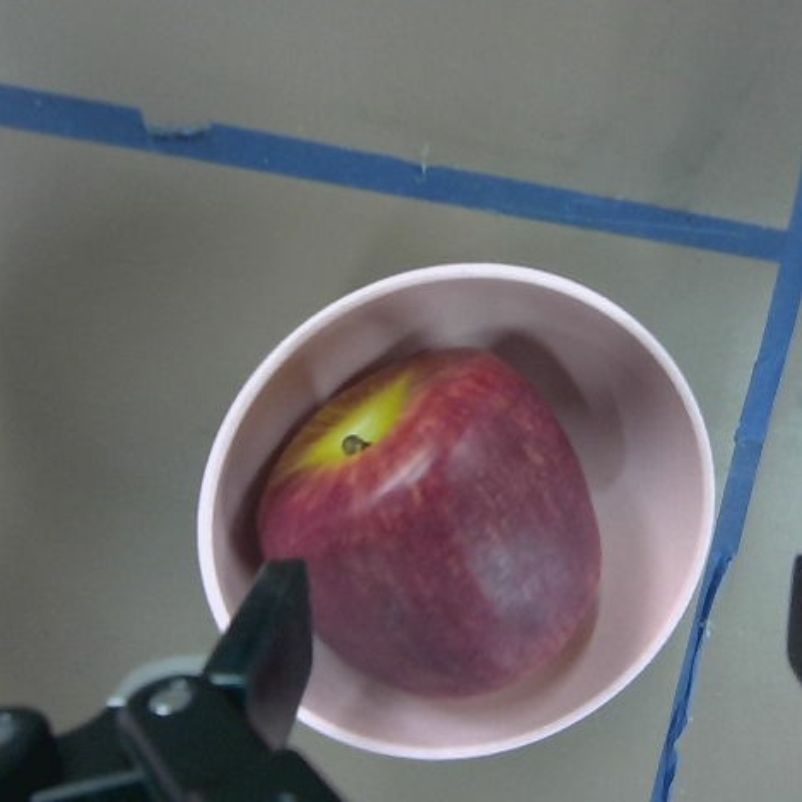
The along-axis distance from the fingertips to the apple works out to 0.016 meters.
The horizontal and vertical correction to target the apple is 0.025 meters to the left and 0.012 meters up.
